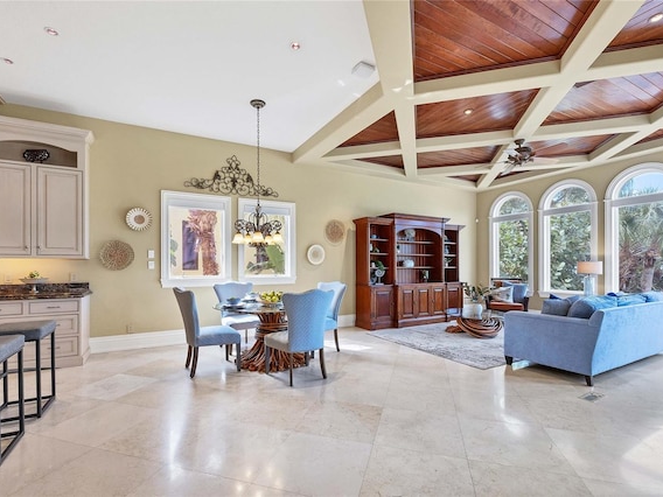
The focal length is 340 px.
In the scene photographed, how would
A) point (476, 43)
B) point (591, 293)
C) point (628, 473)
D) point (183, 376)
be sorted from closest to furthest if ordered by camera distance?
point (628, 473) < point (476, 43) < point (183, 376) < point (591, 293)

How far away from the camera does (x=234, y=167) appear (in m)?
5.69

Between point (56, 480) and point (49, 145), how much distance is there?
13.8ft

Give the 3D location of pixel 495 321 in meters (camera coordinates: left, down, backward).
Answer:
(-2.79, 1.24, -5.82)

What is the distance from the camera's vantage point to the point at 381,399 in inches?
124

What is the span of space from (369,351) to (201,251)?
3043 mm

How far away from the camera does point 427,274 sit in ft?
24.6

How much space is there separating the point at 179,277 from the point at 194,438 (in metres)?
3.26

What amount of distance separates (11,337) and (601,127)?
6.77 m

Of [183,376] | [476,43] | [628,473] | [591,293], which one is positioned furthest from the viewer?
[591,293]

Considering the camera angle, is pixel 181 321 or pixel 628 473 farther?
pixel 181 321

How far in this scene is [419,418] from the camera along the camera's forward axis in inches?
109

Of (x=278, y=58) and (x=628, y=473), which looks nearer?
(x=628, y=473)

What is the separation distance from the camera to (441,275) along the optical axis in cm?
733

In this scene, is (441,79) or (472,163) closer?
(441,79)

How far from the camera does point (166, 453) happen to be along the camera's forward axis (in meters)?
2.29

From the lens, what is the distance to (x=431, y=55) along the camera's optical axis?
3.21 m

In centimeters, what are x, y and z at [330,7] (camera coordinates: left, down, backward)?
(0, -186, -264)

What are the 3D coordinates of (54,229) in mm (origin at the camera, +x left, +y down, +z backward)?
(3473, -241, -4310)

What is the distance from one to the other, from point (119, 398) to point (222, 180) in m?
3.48

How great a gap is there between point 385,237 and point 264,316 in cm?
369

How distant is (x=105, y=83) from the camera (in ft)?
12.6

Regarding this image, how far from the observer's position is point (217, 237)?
5.60 meters
